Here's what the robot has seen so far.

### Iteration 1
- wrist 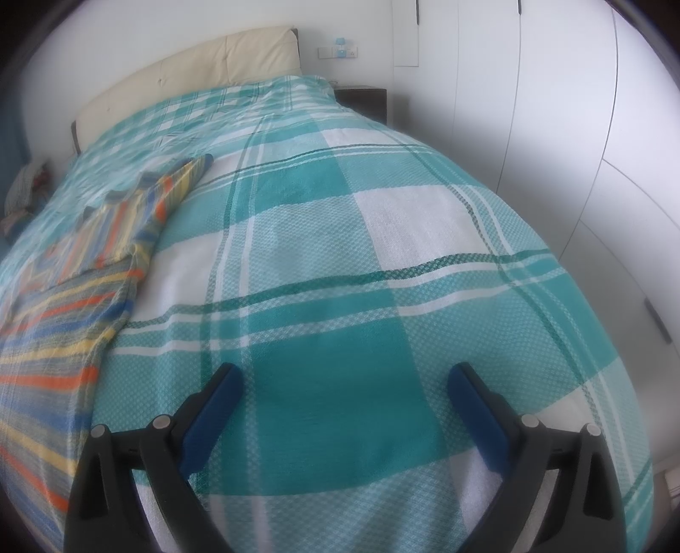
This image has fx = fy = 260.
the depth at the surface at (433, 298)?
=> approximately 0.121 meters
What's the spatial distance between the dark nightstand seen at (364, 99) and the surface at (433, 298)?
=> approximately 1.507 meters

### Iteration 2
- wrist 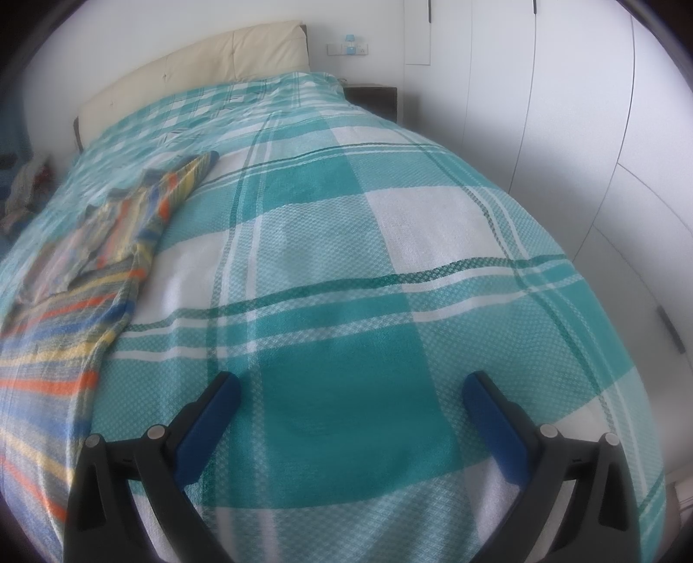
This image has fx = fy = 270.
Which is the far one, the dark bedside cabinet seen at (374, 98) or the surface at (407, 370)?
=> the dark bedside cabinet seen at (374, 98)
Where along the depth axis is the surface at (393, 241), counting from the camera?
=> approximately 0.145 meters
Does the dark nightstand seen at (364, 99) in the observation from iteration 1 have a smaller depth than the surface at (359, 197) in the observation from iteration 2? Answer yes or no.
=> no
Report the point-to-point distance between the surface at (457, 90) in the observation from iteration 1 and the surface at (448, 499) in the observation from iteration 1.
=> approximately 1.357 meters

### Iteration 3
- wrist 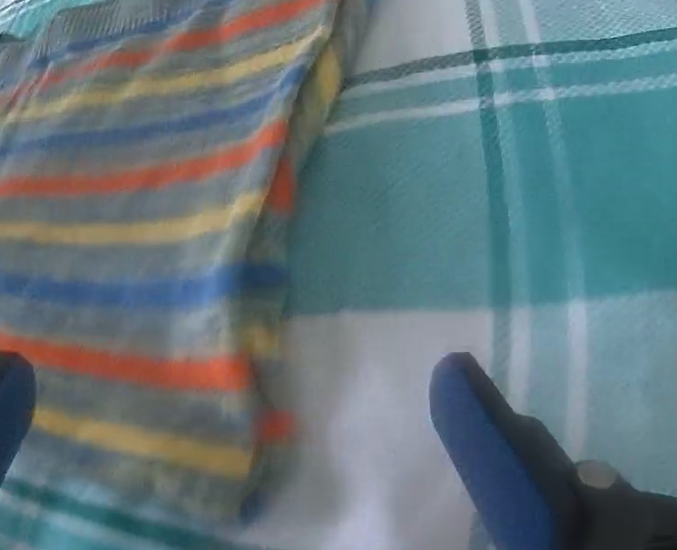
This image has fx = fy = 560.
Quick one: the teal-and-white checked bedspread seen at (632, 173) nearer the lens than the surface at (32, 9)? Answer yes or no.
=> yes
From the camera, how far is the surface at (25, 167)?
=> approximately 0.239 meters
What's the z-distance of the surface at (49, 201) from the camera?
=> approximately 0.223 meters
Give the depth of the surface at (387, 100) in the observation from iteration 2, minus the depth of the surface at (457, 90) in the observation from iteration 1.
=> 0.323 meters
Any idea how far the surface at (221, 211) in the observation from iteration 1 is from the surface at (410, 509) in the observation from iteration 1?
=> approximately 0.223 meters
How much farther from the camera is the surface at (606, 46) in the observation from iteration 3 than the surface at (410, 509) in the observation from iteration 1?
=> 0.106 meters
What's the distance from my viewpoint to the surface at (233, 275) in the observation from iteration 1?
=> approximately 0.141 meters
